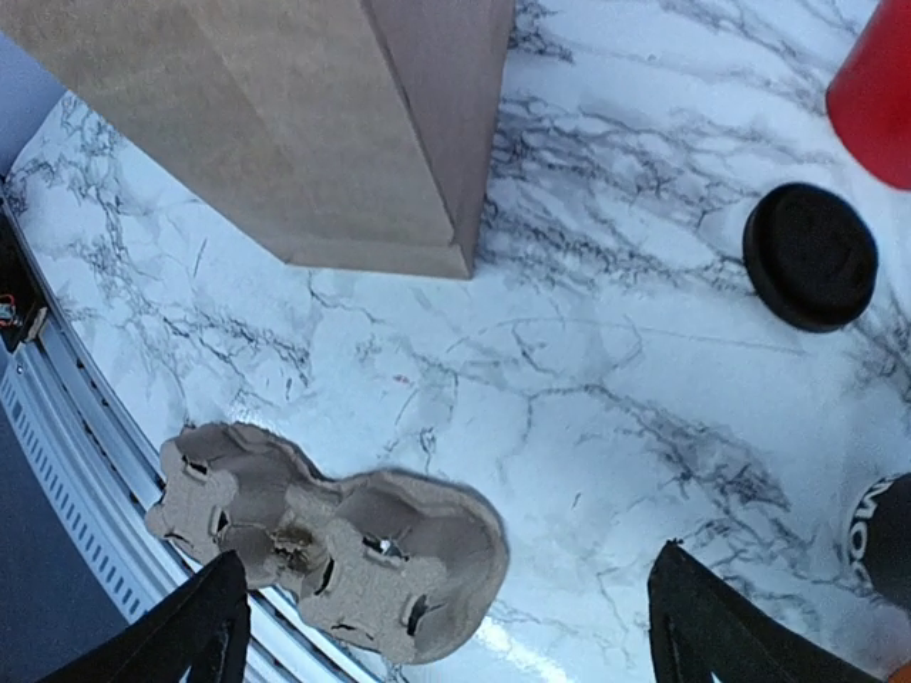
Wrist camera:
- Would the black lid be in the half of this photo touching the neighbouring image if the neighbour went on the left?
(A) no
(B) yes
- A
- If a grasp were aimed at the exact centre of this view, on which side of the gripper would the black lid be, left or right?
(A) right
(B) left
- A
